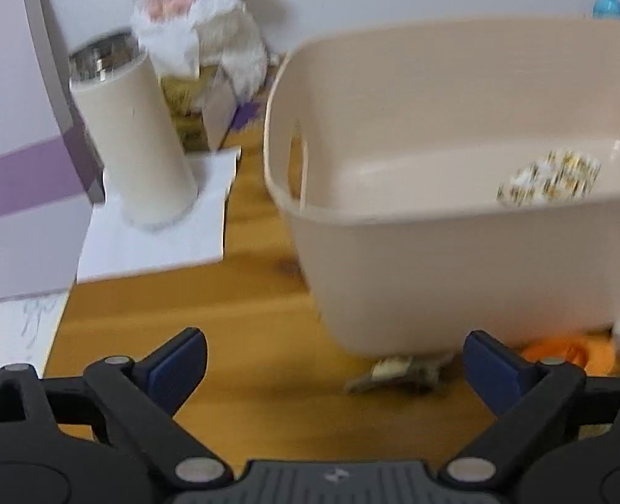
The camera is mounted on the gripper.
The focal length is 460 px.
- 3D dist the spot at pixel (602, 61) to the spot at pixel (240, 217): 31.8 centimetres.
- 3D dist the spot at pixel (386, 375) to the spot at pixel (435, 376): 2.6 centimetres.
- 3D dist the spot at pixel (543, 92) to the spot at pixel (312, 492): 35.4 centimetres.
- depth at the spot at pixel (386, 375): 22.8 centimetres.
- depth at the spot at pixel (242, 290): 30.7 centimetres.
- the spot at pixel (312, 492) camera range: 5.8 centimetres.
- camera range to the spot at pixel (435, 376): 22.8 centimetres.
- the spot at pixel (543, 92) range from camera: 31.6 centimetres.
